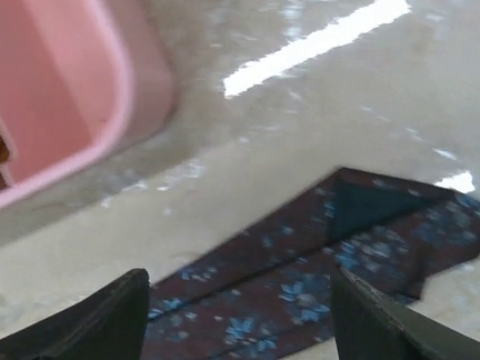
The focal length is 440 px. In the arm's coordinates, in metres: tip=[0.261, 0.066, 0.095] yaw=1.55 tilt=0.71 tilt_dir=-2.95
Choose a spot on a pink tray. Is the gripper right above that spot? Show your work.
Pink tray: at (56, 40)
Going straight down, the gripper lands at: (266, 229)
Gap right in the picture ≈ -0.103 m
Gap up in the picture ≈ 0.094 m
Picture right, in the arm's axes = (cos(yaw), sin(yaw)) = (cos(1.55), sin(1.55)) = (0.021, 1.000)
Picture up, in the arm's axes = (-sin(yaw), cos(yaw)) = (-1.000, 0.021)
Move = gap right × picture right + gap up × picture up = -0.103 × (0.021, 1.000) + 0.094 × (-1.000, 0.021) = (-0.096, -0.101) m
New position = tip + move = (0.261, 0.066) + (-0.096, -0.101) = (0.165, -0.035) m
Distance to move = √((-0.096)² + (-0.101)²) = 0.139 m
Lined up (within 0.02 m)? 0.139 ≥ 0.02, so no
